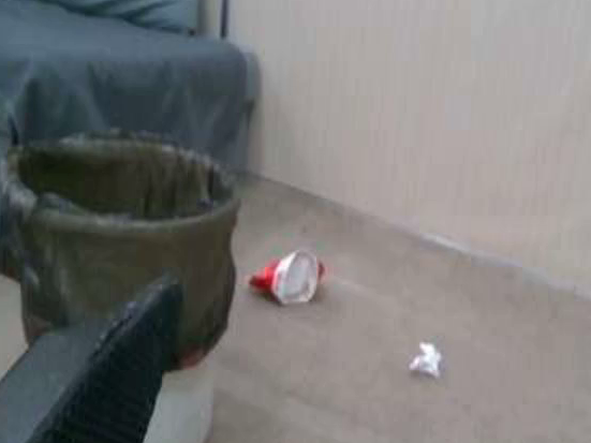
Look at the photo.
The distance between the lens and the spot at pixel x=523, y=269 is 140.4 centimetres.
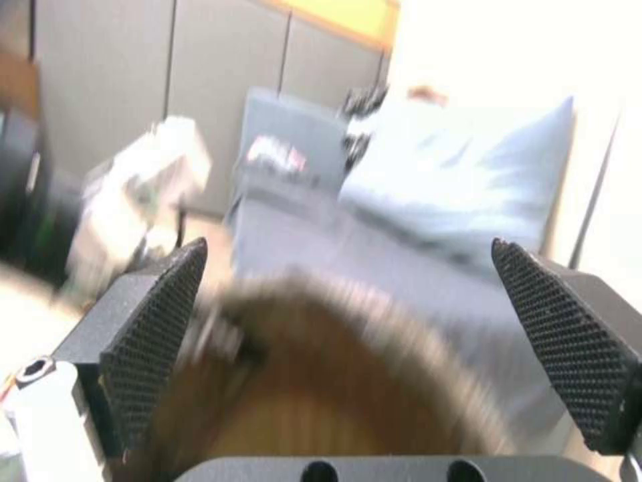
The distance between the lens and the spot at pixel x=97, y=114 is 146.9 centimetres.
